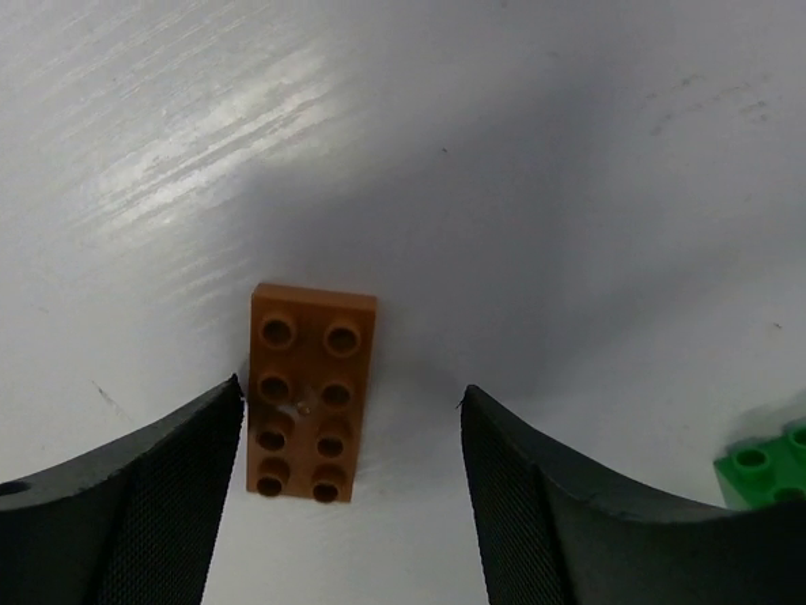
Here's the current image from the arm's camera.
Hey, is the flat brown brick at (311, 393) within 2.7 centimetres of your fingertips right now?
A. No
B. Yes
B
